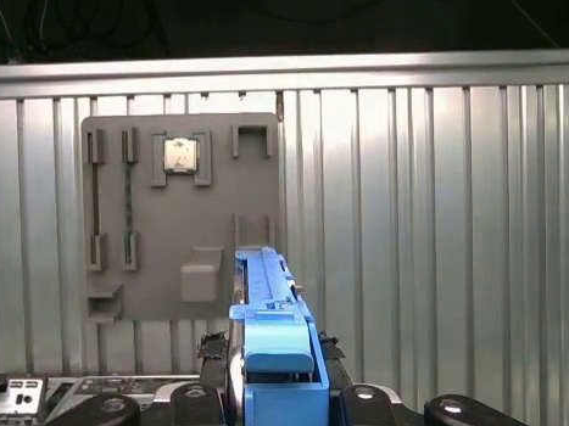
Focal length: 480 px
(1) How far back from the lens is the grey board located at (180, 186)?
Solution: It's roughly 50.7 cm from the lens.
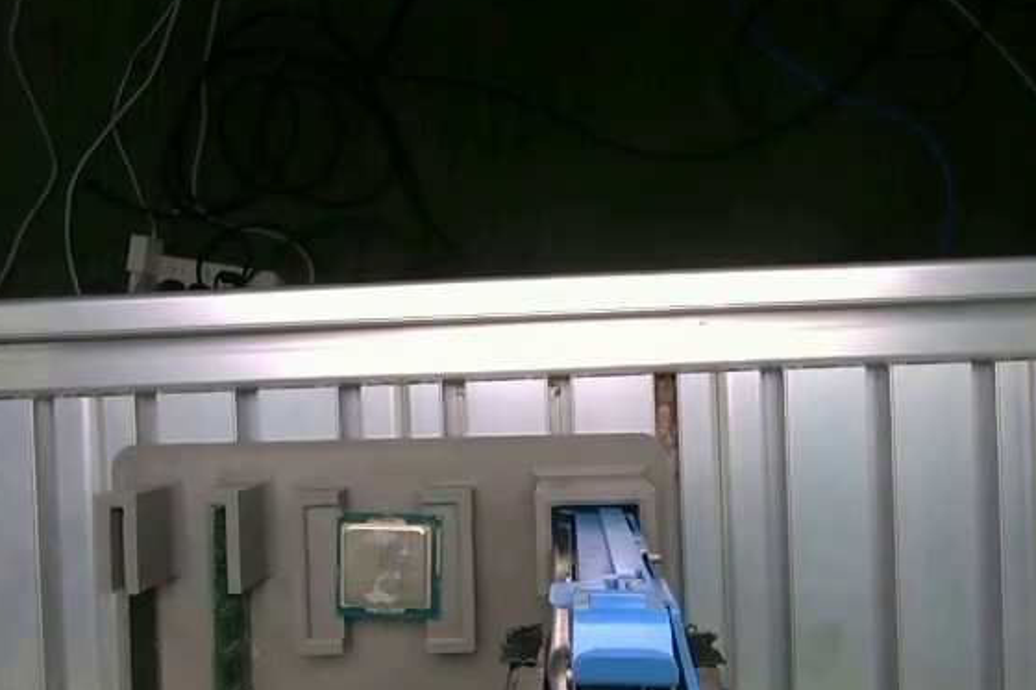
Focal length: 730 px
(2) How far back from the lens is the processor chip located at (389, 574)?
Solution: It's roughly 25.8 cm from the lens.
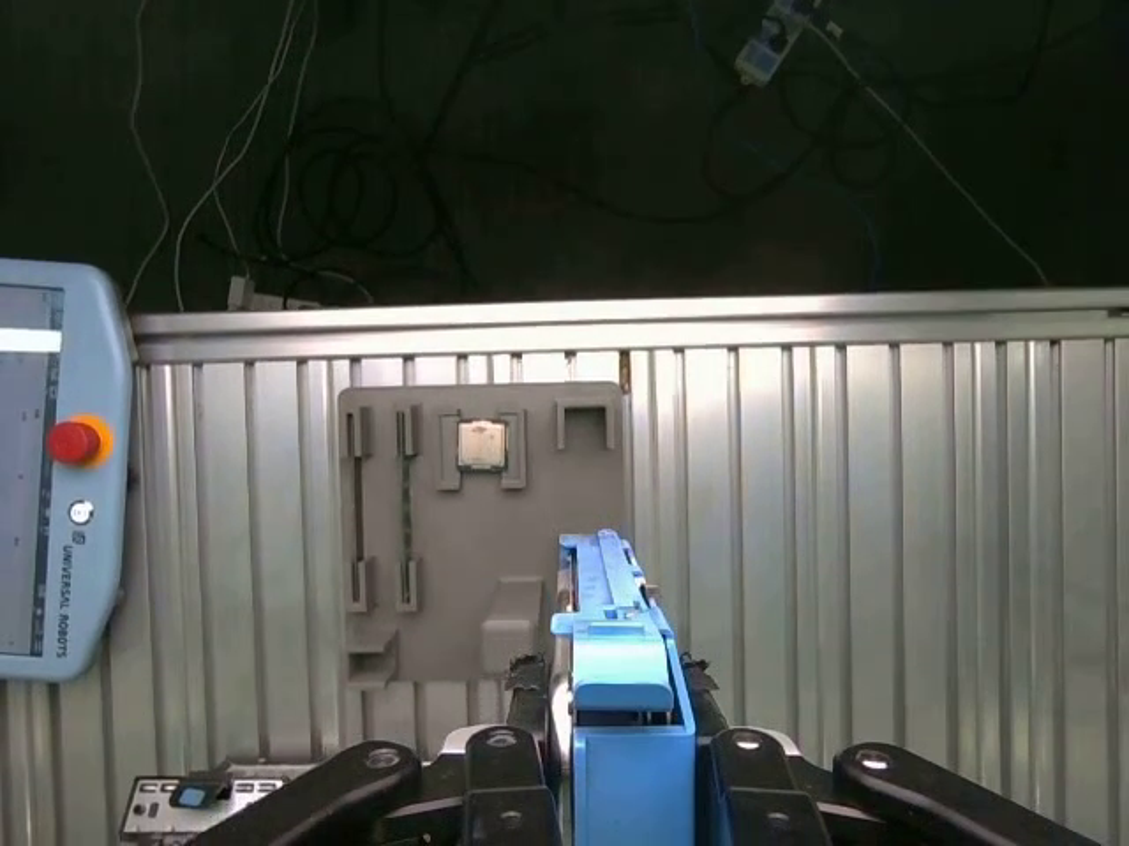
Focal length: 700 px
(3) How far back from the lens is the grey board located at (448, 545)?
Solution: It's roughly 50.9 cm from the lens.
